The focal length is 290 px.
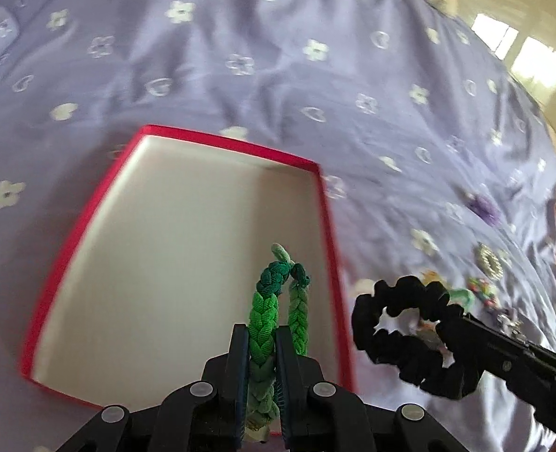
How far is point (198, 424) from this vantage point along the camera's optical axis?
6.1 cm

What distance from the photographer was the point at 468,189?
52.7 cm

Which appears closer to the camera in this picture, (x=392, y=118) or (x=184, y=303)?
(x=184, y=303)

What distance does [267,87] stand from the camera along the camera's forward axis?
440 mm

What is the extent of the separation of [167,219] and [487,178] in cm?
73.3

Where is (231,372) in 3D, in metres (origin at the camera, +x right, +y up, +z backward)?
(-0.014, -0.046, -0.082)

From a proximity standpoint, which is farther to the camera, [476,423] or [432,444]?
[476,423]

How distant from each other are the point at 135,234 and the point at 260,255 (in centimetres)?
11.1

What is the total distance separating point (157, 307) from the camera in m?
0.191

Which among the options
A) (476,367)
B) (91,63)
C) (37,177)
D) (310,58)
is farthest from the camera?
(310,58)

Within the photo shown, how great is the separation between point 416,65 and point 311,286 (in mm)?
538

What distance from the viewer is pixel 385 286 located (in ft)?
0.511

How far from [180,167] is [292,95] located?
25.1cm

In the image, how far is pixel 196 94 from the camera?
38.2cm

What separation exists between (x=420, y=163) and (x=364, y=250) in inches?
11.84

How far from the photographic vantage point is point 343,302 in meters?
0.214

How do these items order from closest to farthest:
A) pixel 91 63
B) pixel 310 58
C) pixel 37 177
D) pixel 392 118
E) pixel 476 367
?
pixel 476 367 < pixel 37 177 < pixel 91 63 < pixel 310 58 < pixel 392 118

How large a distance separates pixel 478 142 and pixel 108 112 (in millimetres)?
734

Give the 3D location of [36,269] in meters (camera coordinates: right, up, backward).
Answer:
(-0.189, -0.028, -0.167)

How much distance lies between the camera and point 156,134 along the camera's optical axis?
0.305 metres

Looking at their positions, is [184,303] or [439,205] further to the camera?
[439,205]

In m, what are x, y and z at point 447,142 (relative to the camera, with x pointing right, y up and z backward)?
(0.385, 0.200, -0.561)

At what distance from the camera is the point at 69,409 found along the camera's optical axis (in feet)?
0.379
